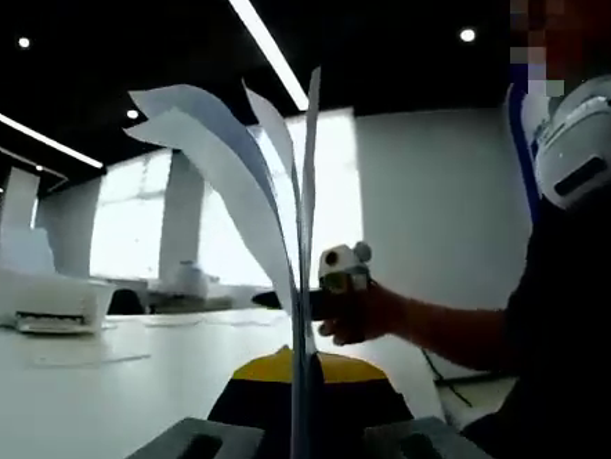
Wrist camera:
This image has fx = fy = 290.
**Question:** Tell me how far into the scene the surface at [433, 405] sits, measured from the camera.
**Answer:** 30.9 cm

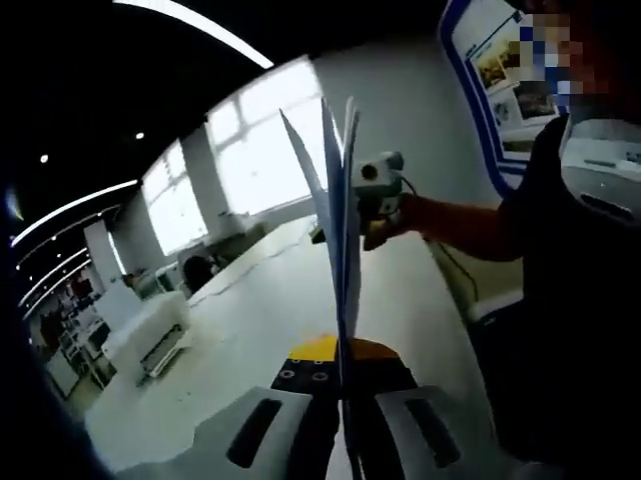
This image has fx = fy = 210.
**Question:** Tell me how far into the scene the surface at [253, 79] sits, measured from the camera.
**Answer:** 202.1 cm

